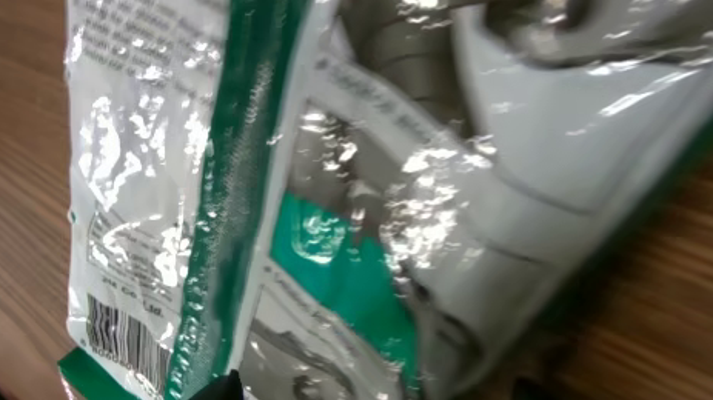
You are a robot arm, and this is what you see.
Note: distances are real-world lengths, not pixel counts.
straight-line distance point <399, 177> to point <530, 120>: 2.2 centimeters
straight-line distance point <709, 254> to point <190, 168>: 10.5 centimeters
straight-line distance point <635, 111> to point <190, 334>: 12.3 centimeters
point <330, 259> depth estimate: 9.4 centimeters
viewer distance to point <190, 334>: 13.9 centimeters
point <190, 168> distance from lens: 12.0 centimeters
